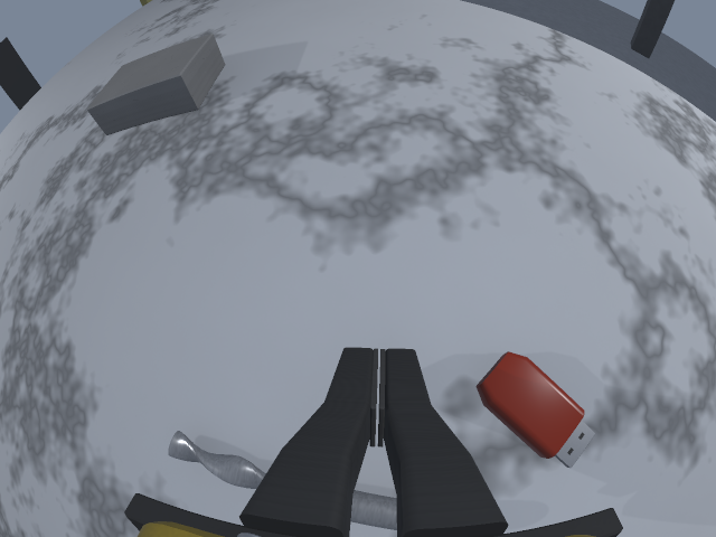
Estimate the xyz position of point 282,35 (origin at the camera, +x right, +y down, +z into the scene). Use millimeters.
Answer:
(-62, -184, 215)

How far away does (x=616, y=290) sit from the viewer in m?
0.105

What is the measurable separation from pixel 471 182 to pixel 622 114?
135mm

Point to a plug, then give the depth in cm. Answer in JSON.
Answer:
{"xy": [535, 408], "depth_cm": 8.3}

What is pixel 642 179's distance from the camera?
12.6cm

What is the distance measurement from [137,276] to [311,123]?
113mm

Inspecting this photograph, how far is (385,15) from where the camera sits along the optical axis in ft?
0.710

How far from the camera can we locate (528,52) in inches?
7.12

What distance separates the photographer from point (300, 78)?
18.0cm

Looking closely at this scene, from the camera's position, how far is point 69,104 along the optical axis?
244 millimetres

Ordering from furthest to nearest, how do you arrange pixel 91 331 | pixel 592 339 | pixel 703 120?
pixel 703 120 > pixel 91 331 > pixel 592 339

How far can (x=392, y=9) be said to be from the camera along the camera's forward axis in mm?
222

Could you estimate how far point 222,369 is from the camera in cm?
10.9

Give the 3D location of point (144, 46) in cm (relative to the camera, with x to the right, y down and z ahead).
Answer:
(-24.8, -25.3, 26.9)

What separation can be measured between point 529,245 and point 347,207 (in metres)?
0.074

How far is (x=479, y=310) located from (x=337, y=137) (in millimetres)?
103

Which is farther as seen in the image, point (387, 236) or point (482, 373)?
point (387, 236)

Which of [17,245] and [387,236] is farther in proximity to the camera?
[17,245]

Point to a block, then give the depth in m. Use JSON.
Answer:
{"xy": [159, 85], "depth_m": 0.158}
